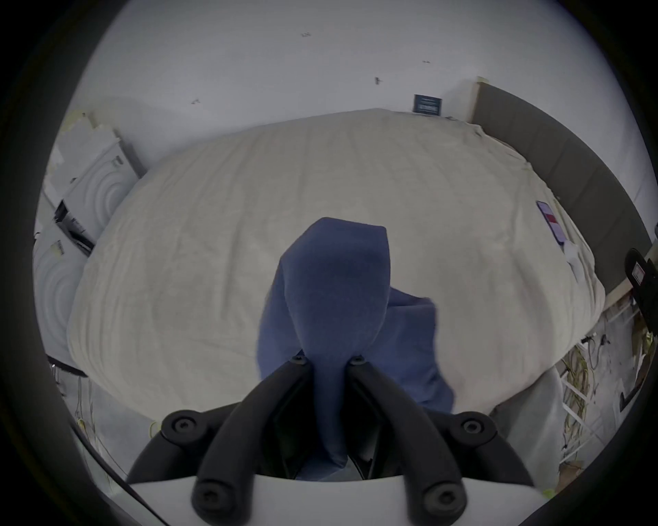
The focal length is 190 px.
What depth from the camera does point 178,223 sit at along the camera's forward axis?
0.41m

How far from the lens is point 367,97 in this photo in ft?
2.52

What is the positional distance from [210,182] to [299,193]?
327 mm

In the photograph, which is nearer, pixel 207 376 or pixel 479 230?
pixel 207 376

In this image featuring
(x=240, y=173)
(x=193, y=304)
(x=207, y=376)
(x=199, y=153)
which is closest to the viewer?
(x=207, y=376)

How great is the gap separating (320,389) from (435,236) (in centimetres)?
33.8

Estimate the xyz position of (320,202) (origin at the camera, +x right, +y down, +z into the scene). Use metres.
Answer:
(-0.019, -0.128, 0.390)

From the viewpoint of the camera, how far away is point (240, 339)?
254 millimetres

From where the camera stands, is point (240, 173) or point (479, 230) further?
point (240, 173)

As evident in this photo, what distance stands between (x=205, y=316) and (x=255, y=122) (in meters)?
1.06

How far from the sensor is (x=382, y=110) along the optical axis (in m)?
0.79

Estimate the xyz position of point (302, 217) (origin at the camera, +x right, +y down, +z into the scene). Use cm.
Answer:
(-5.3, -9.0, 37.0)

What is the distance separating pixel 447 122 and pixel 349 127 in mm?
567

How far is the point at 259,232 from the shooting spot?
1.177 feet

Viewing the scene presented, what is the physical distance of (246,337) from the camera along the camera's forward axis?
256 millimetres

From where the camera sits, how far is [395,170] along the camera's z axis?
443mm

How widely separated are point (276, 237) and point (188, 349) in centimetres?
25.4

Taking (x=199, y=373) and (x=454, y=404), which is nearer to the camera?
(x=454, y=404)

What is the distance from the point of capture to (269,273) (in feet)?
1.02

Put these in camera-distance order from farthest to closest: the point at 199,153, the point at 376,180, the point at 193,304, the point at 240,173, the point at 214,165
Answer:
the point at 199,153 > the point at 214,165 > the point at 240,173 > the point at 376,180 > the point at 193,304

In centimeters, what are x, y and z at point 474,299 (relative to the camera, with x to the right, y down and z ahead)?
(24.0, 6.0, 26.1)

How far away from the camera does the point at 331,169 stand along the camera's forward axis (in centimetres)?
45.7

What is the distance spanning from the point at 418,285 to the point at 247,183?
46.3 centimetres
